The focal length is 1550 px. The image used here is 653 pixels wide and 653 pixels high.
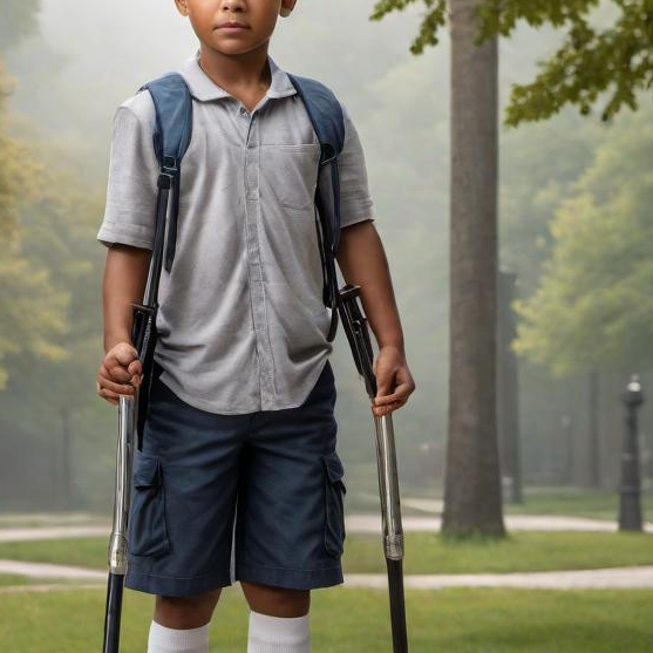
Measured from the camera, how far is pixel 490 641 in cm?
799

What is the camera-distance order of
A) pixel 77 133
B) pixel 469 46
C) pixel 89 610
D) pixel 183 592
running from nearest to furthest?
pixel 183 592 → pixel 89 610 → pixel 469 46 → pixel 77 133

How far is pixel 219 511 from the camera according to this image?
3.23 meters

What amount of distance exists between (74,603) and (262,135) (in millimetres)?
7942

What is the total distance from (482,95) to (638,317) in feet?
36.1

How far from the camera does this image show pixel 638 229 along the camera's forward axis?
27699 millimetres

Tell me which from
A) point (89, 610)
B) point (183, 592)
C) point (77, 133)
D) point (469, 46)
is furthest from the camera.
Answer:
point (77, 133)

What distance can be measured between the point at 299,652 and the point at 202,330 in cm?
72

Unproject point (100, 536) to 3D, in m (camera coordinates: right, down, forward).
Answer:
(-3.06, 2.84, 20.86)

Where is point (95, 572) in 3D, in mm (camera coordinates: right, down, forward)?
(-2317, 2470, 15487)

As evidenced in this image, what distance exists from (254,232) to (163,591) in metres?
0.77

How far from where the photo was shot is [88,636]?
8604mm

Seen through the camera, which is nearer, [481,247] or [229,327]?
[229,327]

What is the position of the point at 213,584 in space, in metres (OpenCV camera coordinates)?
(-0.23, 0.54, 3.21)

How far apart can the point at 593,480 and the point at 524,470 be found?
10.4 meters

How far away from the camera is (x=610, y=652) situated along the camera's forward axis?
292 inches

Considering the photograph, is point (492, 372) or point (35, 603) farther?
point (492, 372)

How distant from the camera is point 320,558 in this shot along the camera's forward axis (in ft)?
10.5

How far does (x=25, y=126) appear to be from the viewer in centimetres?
3268

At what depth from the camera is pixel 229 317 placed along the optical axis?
3209 millimetres

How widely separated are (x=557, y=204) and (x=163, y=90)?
34.0m

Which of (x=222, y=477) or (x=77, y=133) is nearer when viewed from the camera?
(x=222, y=477)

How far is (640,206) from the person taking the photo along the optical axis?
2798cm
